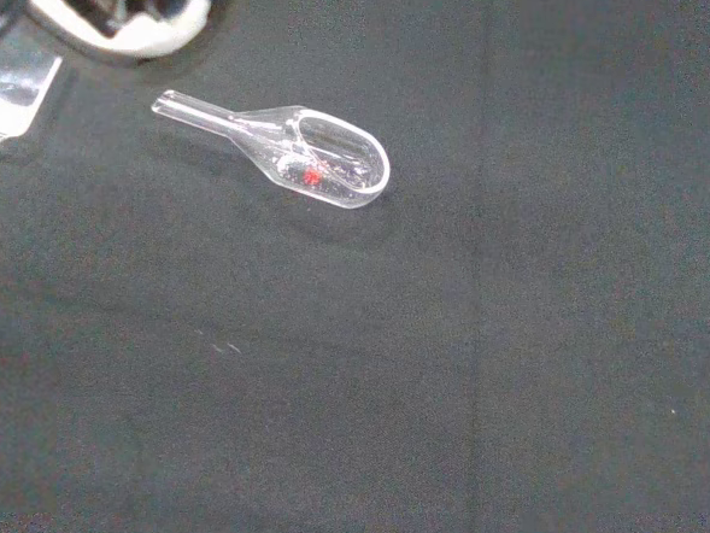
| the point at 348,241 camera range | 32.3 cm. |
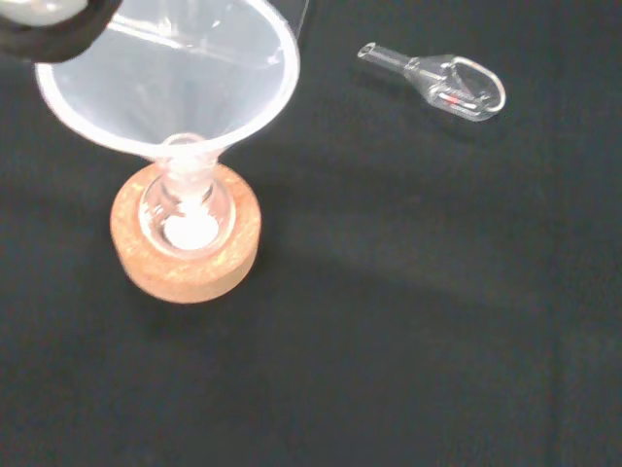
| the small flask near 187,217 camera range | 30.5 cm. |
